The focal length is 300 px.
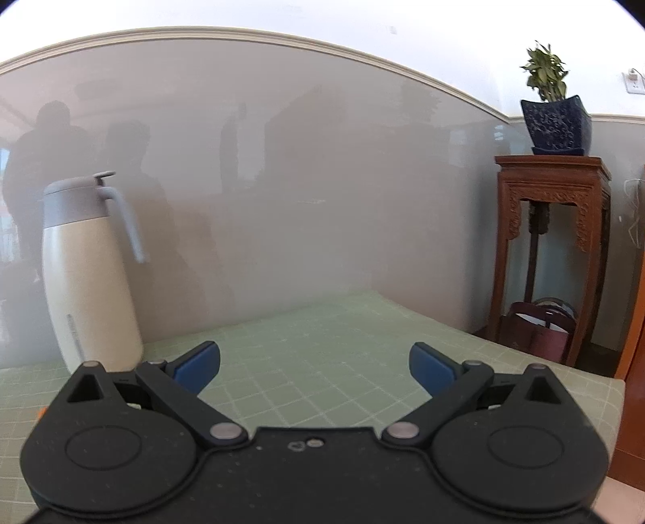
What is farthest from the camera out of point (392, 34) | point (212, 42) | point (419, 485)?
point (392, 34)

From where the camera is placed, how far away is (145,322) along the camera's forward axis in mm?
426

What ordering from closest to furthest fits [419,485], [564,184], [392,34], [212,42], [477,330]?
1. [419,485]
2. [212,42]
3. [564,184]
4. [392,34]
5. [477,330]

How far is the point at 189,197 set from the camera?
17.07 inches

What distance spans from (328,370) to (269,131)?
39.7 centimetres

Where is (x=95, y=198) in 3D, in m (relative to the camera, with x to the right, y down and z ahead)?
(-0.266, -0.091, 0.284)

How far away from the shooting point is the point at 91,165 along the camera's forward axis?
1.128ft

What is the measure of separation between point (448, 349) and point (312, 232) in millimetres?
315

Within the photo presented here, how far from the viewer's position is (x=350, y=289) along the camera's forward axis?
614 millimetres

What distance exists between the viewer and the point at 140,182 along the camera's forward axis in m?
0.390

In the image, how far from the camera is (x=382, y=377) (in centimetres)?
32.1

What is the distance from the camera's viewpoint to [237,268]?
492 mm

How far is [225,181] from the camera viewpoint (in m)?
0.458

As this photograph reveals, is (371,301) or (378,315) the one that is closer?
(378,315)

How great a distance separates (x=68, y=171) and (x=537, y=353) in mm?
1022

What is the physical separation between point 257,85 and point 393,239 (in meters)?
0.428

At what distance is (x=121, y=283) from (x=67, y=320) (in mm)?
89

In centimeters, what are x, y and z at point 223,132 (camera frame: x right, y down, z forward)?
(-15.0, -23.3, 43.9)

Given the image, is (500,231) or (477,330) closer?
(500,231)

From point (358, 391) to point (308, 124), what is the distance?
0.457 metres

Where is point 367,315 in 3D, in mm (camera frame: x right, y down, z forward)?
(89, 71, 503)

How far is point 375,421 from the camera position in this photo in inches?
9.84

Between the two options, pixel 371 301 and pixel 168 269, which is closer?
pixel 168 269
